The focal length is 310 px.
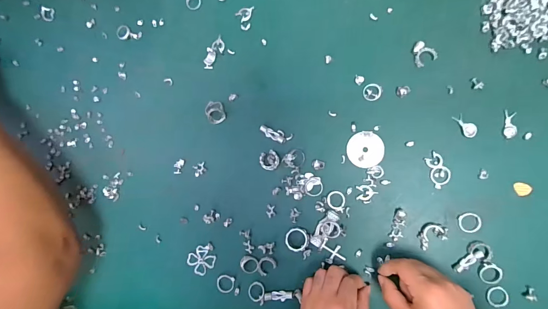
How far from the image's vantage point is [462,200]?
0.354 meters

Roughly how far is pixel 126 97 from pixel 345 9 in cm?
31.1

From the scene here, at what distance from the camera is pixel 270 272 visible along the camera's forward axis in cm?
38.4

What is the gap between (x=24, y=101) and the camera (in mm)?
459

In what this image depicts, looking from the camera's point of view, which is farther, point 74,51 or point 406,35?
point 74,51

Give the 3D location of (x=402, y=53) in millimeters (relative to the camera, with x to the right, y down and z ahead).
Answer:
(153, -119, 371)

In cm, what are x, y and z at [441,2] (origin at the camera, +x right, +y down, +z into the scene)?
(19.8, -17.9, 36.9)

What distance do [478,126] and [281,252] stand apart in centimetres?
27.1

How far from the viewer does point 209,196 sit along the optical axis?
0.407 meters

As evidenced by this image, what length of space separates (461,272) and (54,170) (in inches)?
21.13

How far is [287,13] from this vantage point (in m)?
0.399

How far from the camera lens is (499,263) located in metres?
0.344

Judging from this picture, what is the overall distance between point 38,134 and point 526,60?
63.5cm

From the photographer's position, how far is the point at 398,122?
0.369m

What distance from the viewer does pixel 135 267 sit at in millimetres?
421

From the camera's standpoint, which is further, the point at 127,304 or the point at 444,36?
the point at 127,304

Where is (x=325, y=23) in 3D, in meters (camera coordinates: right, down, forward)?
(0.064, -0.163, 0.390)

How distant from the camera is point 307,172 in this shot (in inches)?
15.11

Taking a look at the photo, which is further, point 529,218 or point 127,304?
point 127,304

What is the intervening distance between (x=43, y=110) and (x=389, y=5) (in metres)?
0.490

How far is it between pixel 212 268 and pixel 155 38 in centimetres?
31.7
